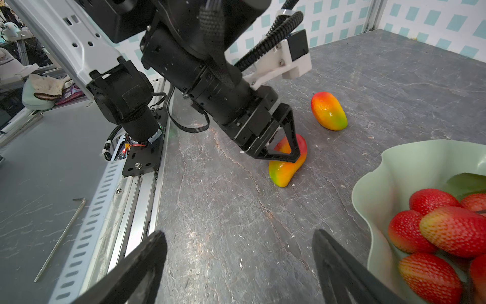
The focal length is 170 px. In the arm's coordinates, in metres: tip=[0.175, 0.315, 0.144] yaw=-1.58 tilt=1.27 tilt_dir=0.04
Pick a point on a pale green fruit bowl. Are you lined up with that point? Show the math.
Pale green fruit bowl: pixel (422, 165)
Spot straight below the gripper: (256, 286)
Gap right in the image ≈ 0.204 m
Gap up in the image ≈ 0.089 m
Image right, in the arm's axes = (cos(yaw), sin(yaw)) = (cos(-1.58), sin(-1.58)) = (-0.009, -1.000)
Image up, in the arm's axes = (-sin(yaw), cos(yaw)) = (1.000, -0.009)
Move = gap right * image right + gap up * image up = 0.204 * (-0.009, -1.000) + 0.089 * (1.000, -0.009) = (0.087, -0.205) m
Goal = tip + move = (0.175, 0.315) + (0.087, -0.205) = (0.262, 0.110) m
Distance to move = sqrt(0.087^2 + (-0.205)^2) = 0.223 m
Lined up (within 0.02 m)? 0.223 >= 0.02, so no
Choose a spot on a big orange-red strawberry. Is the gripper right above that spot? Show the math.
Big orange-red strawberry: pixel (405, 235)
Spot straight below the gripper: (256, 286)
Gap right in the image ≈ 0.153 m
Gap up in the image ≈ 0.026 m
Image right, in the arm's axes = (cos(yaw), sin(yaw)) = (cos(-1.58), sin(-1.58)) = (-0.009, -1.000)
Image up, in the arm's axes = (-sin(yaw), cos(yaw)) = (1.000, -0.009)
Move = gap right * image right + gap up * image up = 0.153 * (-0.009, -1.000) + 0.026 * (1.000, -0.009) = (0.025, -0.153) m
Goal = tip + move = (0.175, 0.315) + (0.025, -0.153) = (0.200, 0.162) m
Distance to move = sqrt(0.025^2 + (-0.153)^2) = 0.155 m
Lined up (within 0.02 m)? 0.155 >= 0.02, so no
